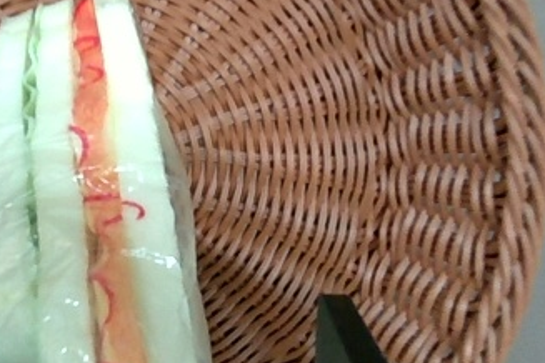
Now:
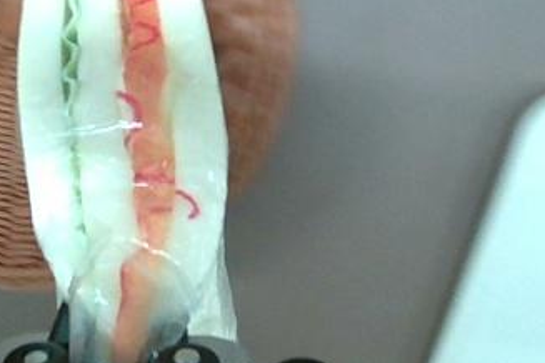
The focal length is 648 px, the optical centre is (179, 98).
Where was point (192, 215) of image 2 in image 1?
moved
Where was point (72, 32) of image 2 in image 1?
moved
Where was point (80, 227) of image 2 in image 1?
moved
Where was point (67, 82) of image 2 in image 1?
moved
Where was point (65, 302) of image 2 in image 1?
on the gripper
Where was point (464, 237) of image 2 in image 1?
out of view
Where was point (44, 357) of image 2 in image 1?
on the gripper
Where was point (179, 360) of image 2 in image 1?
on the gripper
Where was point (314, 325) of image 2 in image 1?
out of view
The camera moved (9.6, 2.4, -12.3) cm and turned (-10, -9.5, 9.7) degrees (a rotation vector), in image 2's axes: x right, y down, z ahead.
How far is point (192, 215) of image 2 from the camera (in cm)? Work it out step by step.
In image 1: it moved, so can't triangulate
Depth by eye: about 13.9 cm
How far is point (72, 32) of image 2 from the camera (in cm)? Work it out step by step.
In image 1: it moved, so can't triangulate
Depth by eye: about 16.8 cm
